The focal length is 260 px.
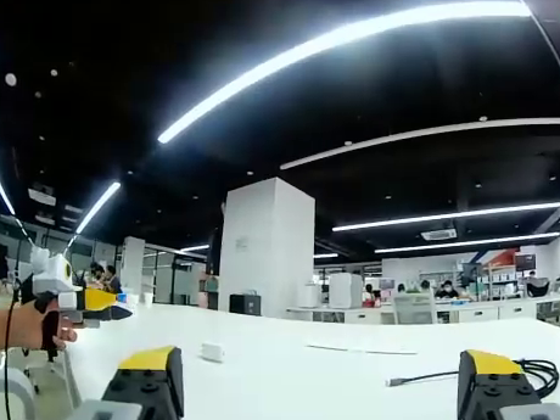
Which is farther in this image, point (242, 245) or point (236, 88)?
point (242, 245)

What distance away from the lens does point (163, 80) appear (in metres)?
2.337

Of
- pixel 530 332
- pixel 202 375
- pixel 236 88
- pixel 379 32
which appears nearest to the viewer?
pixel 202 375

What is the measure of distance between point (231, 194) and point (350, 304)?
261.6cm

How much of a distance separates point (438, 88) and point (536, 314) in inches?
95.28

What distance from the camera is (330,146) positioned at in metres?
3.185

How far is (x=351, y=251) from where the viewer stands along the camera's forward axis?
5.187 meters

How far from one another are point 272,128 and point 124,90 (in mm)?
1910

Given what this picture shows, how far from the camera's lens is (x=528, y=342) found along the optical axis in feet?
1.050

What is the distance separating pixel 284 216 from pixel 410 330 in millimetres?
3000

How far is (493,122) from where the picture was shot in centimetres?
192.6

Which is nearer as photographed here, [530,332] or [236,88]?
[530,332]

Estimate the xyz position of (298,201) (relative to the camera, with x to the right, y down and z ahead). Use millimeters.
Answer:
(301, -137, 4125)

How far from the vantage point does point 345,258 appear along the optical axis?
5237mm

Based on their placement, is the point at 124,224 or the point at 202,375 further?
the point at 124,224

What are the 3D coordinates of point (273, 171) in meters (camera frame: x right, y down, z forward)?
(-0.106, -0.579, 3.803)

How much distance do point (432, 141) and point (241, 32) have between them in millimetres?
2549

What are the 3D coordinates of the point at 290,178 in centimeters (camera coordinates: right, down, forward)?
(15.7, -49.9, 404.1)

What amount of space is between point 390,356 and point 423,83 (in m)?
2.508

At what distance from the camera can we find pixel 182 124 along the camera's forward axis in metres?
2.589

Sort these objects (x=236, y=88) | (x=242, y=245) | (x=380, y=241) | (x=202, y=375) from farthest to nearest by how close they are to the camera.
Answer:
(x=380, y=241) → (x=242, y=245) → (x=236, y=88) → (x=202, y=375)

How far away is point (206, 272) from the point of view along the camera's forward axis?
165.32 inches

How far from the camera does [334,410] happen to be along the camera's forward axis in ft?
0.735
